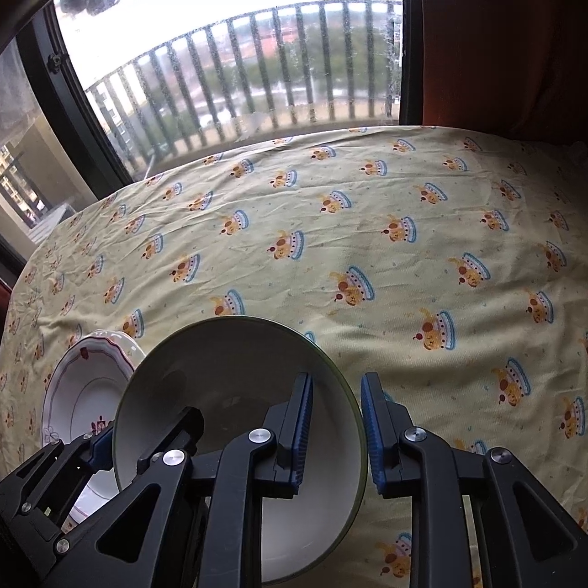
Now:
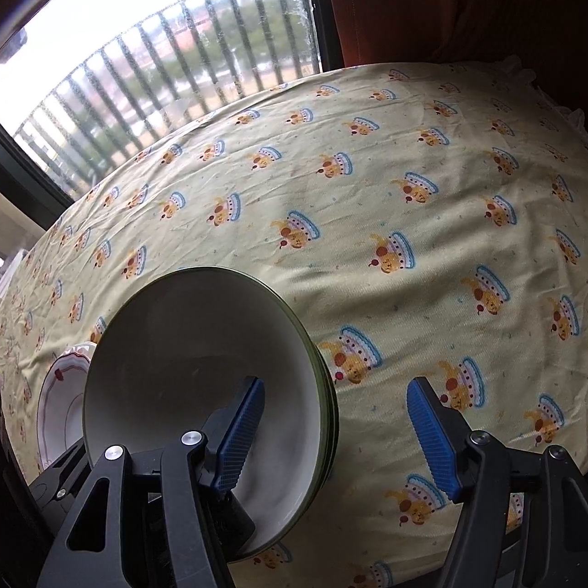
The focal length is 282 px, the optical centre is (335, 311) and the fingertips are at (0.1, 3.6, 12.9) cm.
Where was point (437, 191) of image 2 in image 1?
[489, 277]
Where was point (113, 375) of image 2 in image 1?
[153, 387]
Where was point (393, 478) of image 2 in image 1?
[386, 532]
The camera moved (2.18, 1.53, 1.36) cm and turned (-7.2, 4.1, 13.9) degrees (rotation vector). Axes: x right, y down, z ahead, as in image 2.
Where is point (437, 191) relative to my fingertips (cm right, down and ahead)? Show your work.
In image 1: (489, 277)
Lens distortion: too large to triangulate
Depth by eye ≈ 22.8 cm
Right of the camera ≈ 9.3 cm
Down from the camera ≈ -10.9 cm
Offset = (right, down, depth) − fingertips = (9.3, -10.9, 22.8) − (0.1, 3.6, 12.9) = (9.2, -14.5, 9.9) cm
Would closing now pinch that exact spot? no
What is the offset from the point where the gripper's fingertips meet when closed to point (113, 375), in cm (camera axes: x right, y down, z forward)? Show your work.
In image 1: (153, 387)
Lens distortion: too large to triangulate
Depth by eye ≈ 11.8 cm
Right of the camera ≈ -12.4 cm
Down from the camera ≈ 3.6 cm
Offset = (right, down, depth) − fingertips = (-12.4, 3.6, 11.8) − (0.1, 3.6, 12.9) = (-12.5, 0.0, -1.1) cm
Would closing now pinch that exact spot? no
